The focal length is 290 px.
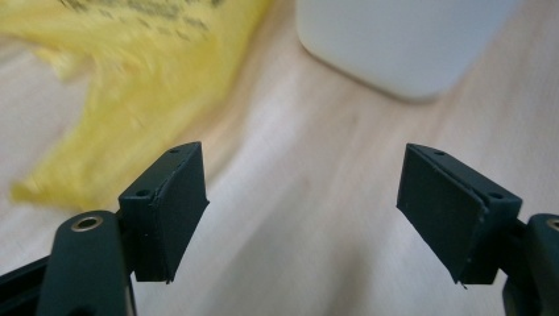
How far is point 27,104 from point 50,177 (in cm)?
6.1

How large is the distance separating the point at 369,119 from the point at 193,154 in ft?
0.35

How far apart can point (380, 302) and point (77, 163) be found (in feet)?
0.52

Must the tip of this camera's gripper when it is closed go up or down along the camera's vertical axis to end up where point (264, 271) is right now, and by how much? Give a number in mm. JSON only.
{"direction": "down", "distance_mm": 40}

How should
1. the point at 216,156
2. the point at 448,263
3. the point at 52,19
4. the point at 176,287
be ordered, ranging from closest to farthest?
the point at 448,263, the point at 176,287, the point at 216,156, the point at 52,19

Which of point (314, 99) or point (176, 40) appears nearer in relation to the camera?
point (314, 99)

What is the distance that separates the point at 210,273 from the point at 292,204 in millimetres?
46

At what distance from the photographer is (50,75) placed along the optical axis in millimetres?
184

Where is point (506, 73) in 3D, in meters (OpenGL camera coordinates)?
(0.141, 0.053, -0.176)

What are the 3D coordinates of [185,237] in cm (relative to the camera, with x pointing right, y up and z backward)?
(-2.7, -2.3, -8.1)

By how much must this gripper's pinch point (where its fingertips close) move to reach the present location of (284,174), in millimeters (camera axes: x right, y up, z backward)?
(-7, -1, -29)

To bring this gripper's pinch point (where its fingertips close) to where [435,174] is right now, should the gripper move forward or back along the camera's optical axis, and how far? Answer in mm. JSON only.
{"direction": "back", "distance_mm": 35}

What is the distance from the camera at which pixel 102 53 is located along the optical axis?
19.0 centimetres

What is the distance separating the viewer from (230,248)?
0.12 m

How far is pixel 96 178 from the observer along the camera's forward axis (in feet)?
0.47

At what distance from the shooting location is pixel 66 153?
0.15m

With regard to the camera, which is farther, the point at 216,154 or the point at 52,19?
the point at 52,19

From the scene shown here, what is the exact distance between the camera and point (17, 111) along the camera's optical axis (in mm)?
168

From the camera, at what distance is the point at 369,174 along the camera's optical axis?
14.2 centimetres

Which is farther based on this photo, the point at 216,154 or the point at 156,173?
the point at 216,154

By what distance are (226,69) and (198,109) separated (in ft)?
0.12

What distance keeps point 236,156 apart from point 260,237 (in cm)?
4.5

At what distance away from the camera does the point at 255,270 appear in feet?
0.39

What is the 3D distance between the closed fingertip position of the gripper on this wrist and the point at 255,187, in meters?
0.03

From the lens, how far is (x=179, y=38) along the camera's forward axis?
0.19 m

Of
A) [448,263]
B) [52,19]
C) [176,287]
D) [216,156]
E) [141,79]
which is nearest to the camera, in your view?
[448,263]

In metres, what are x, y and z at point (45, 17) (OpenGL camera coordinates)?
(-0.170, 0.102, -0.206)
